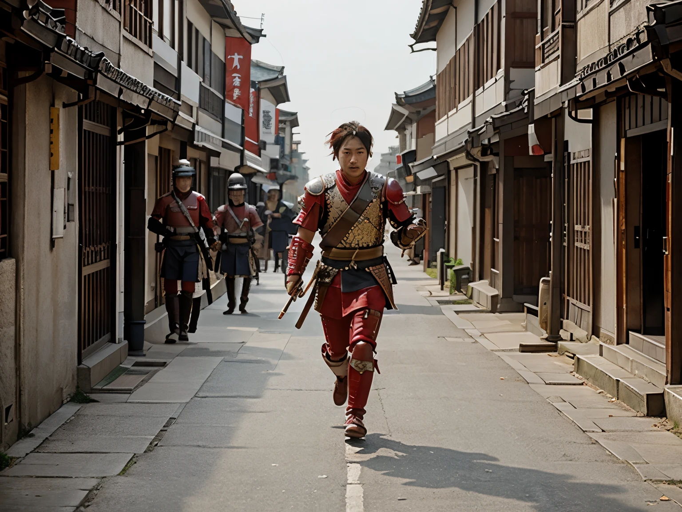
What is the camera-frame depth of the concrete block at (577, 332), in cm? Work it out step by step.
Edges: (562, 323), (588, 340)
Real size across the view ≈ 39.1 cm
Size in the image = √((588 − 562)² + (340 − 323)²) = 31 px
Focal length ≈ 900 px
Distance from the camera = focal length × real size ÷ size in the image = 900 × 39.1 ÷ 31 = 1135.2 cm
